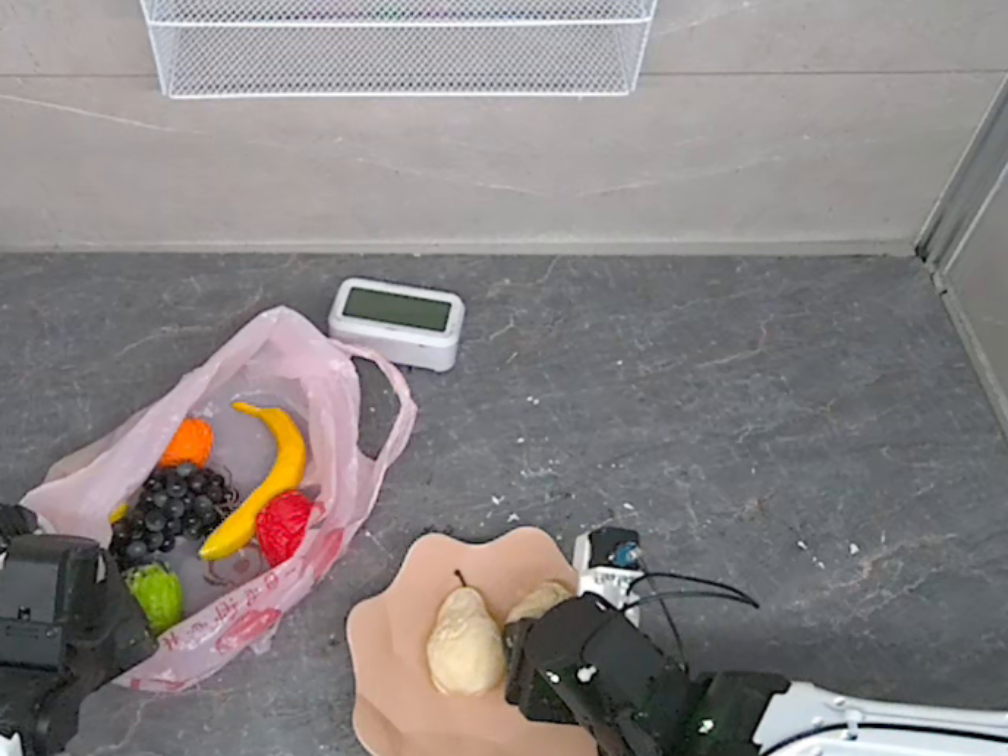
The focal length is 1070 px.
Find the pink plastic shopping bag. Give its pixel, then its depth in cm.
(347, 415), 94.8 cm
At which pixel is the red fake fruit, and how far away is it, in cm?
(279, 520), 93.3 cm
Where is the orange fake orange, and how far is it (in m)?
(192, 444), 1.006 m
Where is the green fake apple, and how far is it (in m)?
(160, 592), 0.894 m
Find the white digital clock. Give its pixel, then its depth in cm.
(416, 327), 110.6 cm
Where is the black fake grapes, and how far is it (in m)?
(173, 506), 0.960 m
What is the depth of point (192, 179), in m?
1.199
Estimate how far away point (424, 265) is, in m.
1.225
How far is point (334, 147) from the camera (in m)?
1.160
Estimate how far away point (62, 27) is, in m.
1.041
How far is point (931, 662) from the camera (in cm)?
92.1
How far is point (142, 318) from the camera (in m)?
1.179
